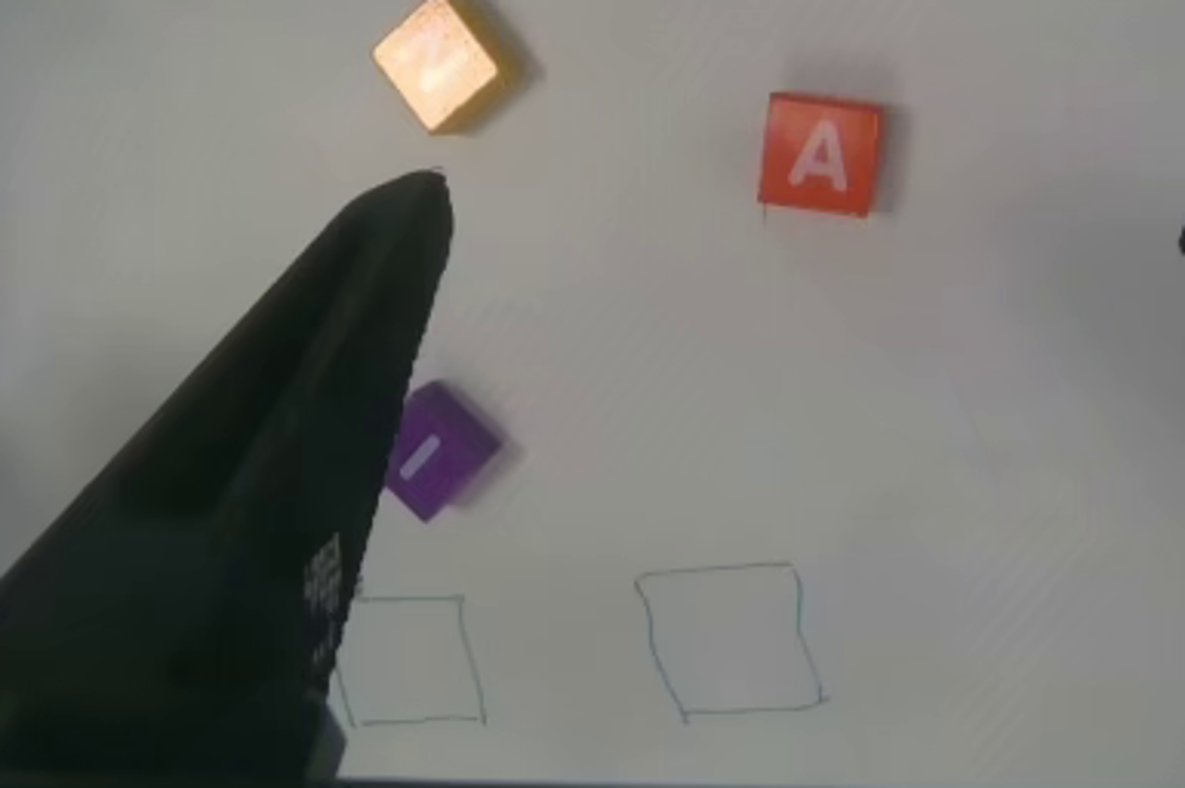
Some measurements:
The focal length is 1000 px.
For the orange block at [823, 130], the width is thirty-one millimetres.
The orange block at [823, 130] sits two hundred sixty-four millimetres from the camera.
